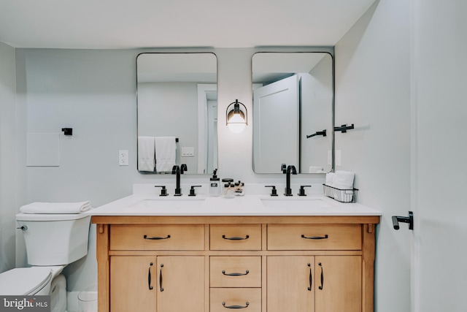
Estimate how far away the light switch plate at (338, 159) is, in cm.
183.5
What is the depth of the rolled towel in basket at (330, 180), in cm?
178.8
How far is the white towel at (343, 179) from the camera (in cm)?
159.3
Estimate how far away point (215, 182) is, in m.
1.861
